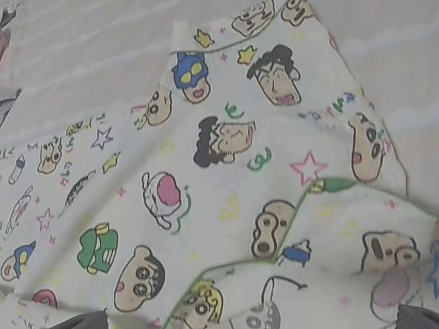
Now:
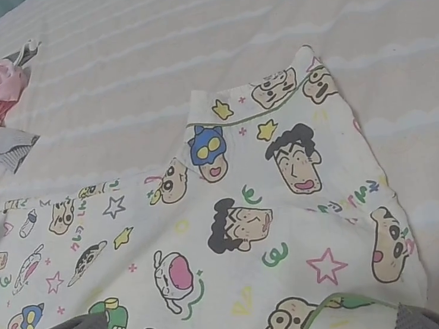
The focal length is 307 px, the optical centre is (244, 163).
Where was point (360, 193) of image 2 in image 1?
[337, 104]
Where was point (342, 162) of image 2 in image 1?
[320, 77]
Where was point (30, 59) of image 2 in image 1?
[10, 21]
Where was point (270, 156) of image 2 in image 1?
[251, 75]
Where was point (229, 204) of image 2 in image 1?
[213, 121]
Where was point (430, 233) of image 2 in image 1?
[405, 137]
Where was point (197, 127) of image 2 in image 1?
[180, 55]
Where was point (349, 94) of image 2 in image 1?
[324, 19]
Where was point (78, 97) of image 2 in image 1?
[61, 47]
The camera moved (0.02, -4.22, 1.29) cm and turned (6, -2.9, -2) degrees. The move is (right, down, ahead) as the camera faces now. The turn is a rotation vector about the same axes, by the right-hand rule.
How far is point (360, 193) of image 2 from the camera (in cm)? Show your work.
Same point in image 1: (337, 104)
Lens distortion: too large to triangulate
Estimated depth ≈ 22.2 cm
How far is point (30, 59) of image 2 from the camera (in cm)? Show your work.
Same point in image 1: (10, 21)
Lens distortion: too large to triangulate
Estimated depth ≈ 62.7 cm
